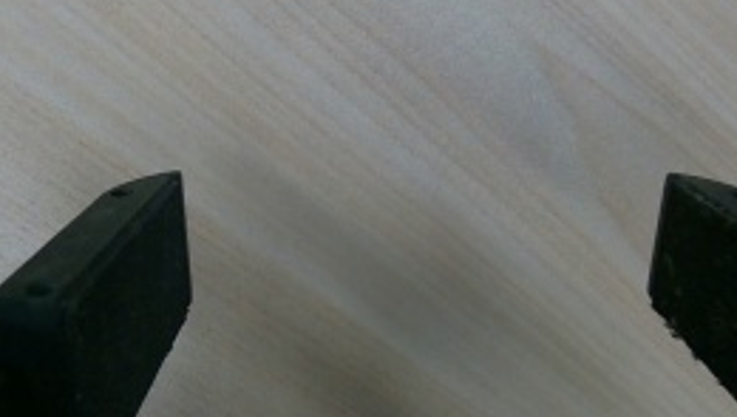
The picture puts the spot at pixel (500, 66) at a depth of 13.0 centimeters.
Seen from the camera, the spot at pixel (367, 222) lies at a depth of 12.8 centimeters.
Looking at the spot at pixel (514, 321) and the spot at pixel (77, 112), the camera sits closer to the spot at pixel (77, 112).
